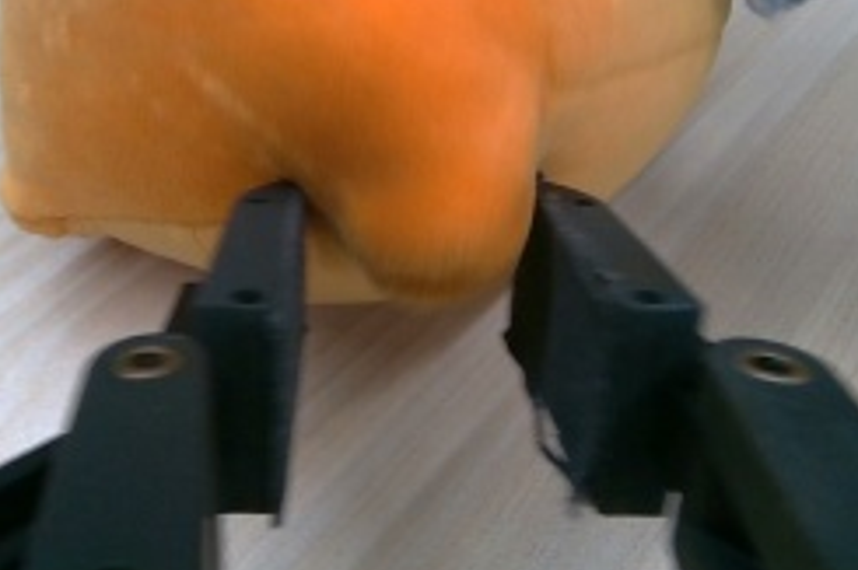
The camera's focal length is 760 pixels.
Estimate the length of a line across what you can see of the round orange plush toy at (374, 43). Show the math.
Real span ≈ 12.7 cm
Edge pixels: (1, 43), (716, 43)
Span in the image = 716 - 1 = 715 px
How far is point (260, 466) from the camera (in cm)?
7.6
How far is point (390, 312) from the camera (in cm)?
16.2
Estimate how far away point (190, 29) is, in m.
0.109
